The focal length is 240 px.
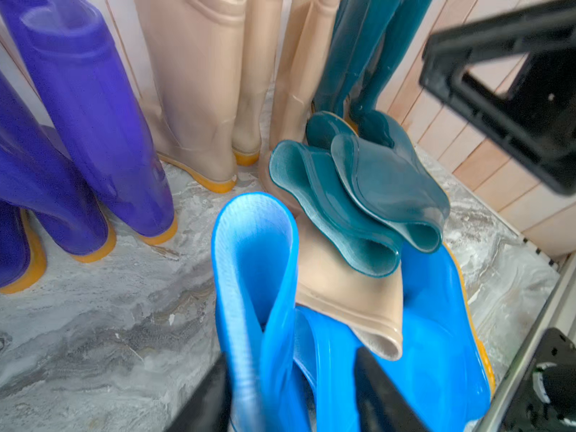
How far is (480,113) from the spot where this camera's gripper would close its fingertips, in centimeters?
12.2

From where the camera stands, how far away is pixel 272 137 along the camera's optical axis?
41.4cm

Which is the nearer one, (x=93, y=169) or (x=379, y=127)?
(x=93, y=169)

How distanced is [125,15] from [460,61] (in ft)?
1.650

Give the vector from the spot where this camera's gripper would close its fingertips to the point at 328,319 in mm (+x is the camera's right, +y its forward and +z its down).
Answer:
(37, 141, 43)

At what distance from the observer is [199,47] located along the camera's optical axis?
239 mm

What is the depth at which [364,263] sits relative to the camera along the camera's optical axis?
0.794ft

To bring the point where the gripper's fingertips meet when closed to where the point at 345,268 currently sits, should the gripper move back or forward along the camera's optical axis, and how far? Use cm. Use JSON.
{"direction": "forward", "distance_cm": 15.9}

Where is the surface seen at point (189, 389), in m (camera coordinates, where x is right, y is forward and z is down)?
(-0.113, 0.278, 0.187)

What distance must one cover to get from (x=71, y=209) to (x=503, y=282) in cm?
64.1

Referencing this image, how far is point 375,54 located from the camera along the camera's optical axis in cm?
43.9

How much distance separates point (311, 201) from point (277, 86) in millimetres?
207

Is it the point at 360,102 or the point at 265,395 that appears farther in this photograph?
the point at 360,102

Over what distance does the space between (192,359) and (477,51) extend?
35.4cm

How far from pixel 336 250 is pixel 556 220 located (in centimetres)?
55.5

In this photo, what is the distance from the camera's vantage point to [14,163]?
7.65 inches

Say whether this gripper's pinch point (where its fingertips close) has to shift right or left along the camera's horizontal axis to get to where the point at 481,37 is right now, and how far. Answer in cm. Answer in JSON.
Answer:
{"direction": "right", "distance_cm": 6.9}

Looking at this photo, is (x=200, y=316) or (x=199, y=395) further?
(x=200, y=316)

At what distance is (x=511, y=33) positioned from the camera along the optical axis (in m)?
0.085

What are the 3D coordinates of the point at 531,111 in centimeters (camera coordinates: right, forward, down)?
(9.7, 9.5, -3.9)

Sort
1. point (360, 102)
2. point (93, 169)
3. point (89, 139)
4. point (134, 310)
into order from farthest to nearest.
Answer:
1. point (360, 102)
2. point (134, 310)
3. point (93, 169)
4. point (89, 139)

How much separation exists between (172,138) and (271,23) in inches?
8.30

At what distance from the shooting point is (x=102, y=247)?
12.77 inches

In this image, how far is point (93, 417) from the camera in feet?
0.838

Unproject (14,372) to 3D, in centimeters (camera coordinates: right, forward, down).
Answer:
(-29.5, 26.5, 15.9)

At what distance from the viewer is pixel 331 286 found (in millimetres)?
242

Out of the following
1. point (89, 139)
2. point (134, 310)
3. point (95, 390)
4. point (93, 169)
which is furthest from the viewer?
point (134, 310)
